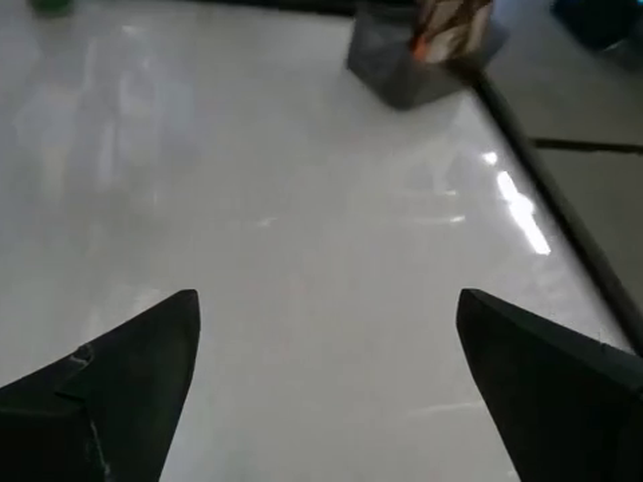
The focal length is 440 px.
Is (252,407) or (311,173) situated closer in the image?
(252,407)

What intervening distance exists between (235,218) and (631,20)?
3.384 metres

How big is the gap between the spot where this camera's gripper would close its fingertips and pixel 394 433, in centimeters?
27.9

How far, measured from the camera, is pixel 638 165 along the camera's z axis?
229.6 centimetres

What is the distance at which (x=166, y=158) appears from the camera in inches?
17.21

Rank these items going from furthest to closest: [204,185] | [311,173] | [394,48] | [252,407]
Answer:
[394,48], [311,173], [204,185], [252,407]

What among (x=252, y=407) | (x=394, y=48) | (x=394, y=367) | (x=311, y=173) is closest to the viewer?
(x=252, y=407)

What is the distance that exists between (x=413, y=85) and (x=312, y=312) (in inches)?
12.96

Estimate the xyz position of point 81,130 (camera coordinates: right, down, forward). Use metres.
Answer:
(-0.244, -0.112, 0.428)

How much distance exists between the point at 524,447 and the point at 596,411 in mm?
22

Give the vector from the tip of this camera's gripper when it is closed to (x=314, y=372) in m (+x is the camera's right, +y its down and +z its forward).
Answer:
(-0.011, 0.089, 0.247)

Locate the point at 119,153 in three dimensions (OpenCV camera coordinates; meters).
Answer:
(-0.201, -0.088, 0.424)

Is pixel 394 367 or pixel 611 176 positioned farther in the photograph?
pixel 611 176

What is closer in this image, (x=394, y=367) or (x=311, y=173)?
(x=394, y=367)

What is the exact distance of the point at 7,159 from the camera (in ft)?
1.267

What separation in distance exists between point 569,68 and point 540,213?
2.707 meters

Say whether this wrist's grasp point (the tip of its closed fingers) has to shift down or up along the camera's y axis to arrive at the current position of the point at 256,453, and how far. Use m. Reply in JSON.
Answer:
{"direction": "down", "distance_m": 0.135}

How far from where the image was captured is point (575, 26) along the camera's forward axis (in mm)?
2993

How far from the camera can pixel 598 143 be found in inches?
91.28

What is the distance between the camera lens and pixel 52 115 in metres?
0.429

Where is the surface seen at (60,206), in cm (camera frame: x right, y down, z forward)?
(-23.2, -3.1, 37.5)

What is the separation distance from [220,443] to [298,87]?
42.6 centimetres

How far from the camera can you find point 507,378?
9.0 centimetres

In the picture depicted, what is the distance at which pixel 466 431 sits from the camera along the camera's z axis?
365mm

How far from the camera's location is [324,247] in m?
0.429

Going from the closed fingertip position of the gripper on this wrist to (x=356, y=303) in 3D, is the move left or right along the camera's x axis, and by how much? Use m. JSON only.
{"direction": "right", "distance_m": 0.027}

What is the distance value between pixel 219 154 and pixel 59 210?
0.163 metres
